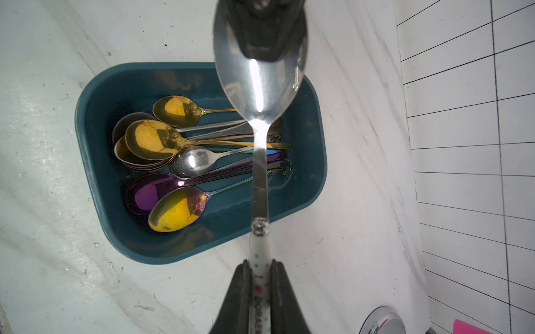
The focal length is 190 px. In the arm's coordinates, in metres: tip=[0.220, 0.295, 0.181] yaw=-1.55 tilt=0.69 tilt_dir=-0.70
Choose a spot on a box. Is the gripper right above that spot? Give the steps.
Box: pixel (87, 150)
Going straight down, the gripper lands at: (200, 214)
Offset right in the image ≈ -0.095 m
Offset up in the image ≈ 0.062 m
Image right, in the arm's axes = (cos(yaw), sin(yaw)) = (cos(-1.55), sin(-1.55)) = (0.021, -1.000)
Image up, in the arm's axes = (-sin(yaw), cos(yaw)) = (1.000, 0.021)
Move = offset right × image right + offset up × image up = -0.095 × (0.021, -1.000) + 0.062 × (1.000, 0.021) = (0.060, 0.096) m
Goal = tip + move = (0.220, 0.295) + (0.060, 0.096) = (0.280, 0.391) m
Length of the move = √(0.060² + 0.096²) = 0.113 m
Lined up (within 0.02 m)? 0.113 ≥ 0.02, so no
